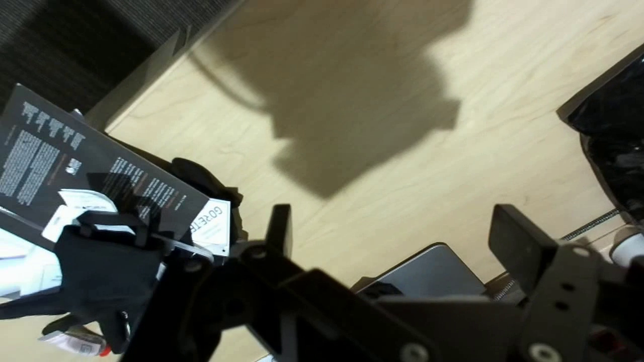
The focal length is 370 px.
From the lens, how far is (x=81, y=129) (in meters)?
0.286

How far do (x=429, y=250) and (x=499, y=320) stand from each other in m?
0.389

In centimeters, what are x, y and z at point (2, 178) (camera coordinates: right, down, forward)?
(-25.8, -0.3, 29.6)

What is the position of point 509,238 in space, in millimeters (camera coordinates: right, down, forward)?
(73, 22, 145)

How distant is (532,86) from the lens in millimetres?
339

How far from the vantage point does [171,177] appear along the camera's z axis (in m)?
0.310

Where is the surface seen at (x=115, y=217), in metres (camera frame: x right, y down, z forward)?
(-0.161, 0.028, 0.285)

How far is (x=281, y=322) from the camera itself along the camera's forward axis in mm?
98

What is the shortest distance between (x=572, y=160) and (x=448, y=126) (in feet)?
0.579

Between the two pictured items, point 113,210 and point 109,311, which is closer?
point 113,210

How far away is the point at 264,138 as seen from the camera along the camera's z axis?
1.058 ft

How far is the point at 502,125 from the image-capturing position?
0.363 metres

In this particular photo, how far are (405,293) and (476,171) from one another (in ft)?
0.692

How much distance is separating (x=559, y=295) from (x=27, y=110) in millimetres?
346

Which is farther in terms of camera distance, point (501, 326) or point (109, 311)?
point (109, 311)

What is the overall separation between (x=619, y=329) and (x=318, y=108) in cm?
24.6

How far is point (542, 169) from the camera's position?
41.6cm

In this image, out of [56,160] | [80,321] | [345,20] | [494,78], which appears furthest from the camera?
[80,321]

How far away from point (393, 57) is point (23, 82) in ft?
3.644

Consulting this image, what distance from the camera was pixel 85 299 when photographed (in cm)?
33.5

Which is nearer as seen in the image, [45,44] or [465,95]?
[465,95]

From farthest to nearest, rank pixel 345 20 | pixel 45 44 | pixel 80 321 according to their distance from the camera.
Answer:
pixel 45 44 → pixel 80 321 → pixel 345 20

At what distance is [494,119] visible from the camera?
1.169ft
